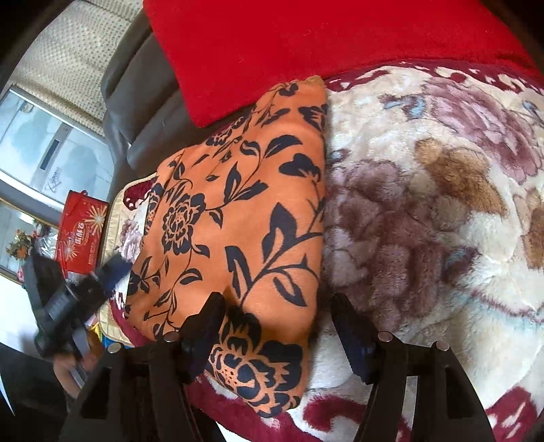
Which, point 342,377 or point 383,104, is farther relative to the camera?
point 383,104

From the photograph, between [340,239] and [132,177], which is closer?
[340,239]

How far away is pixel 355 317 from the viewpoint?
0.087m

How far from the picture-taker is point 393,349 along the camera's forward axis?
0.204ft

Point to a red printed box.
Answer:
[83,231]

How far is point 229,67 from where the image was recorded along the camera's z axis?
0.224 metres

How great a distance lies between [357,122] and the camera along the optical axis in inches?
6.29

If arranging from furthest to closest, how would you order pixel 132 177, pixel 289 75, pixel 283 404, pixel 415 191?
pixel 132 177 > pixel 289 75 > pixel 415 191 > pixel 283 404

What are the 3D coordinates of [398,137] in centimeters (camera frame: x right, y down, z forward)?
(10.0, -7.9, 13.3)

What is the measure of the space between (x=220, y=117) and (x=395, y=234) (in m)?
0.308

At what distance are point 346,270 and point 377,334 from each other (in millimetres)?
63

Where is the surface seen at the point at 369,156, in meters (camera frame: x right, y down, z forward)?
(0.075, -0.063, 0.146)

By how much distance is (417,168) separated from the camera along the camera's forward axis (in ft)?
0.389

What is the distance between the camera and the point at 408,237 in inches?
4.47

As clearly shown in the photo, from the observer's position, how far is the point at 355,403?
3.77 inches

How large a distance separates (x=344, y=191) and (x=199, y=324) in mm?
131

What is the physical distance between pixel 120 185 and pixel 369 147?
775 mm

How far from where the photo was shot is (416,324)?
0.311ft
